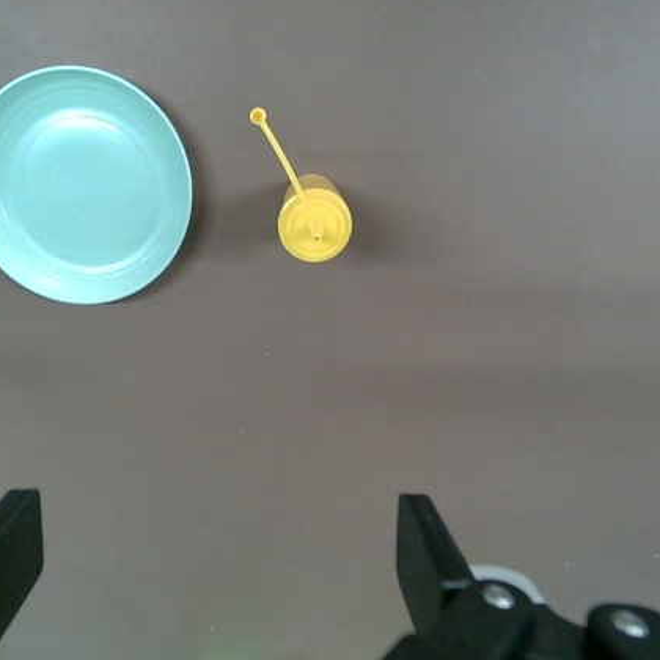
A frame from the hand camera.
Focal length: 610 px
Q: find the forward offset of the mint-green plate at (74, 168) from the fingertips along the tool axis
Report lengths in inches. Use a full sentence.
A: The fingertips would come level with the mint-green plate at (74, 168) after a forward move of 15.0 in.
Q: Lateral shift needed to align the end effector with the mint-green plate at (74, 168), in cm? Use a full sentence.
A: The left-right offset of the mint-green plate at (74, 168) with respect to the end effector is 15.1 cm left.
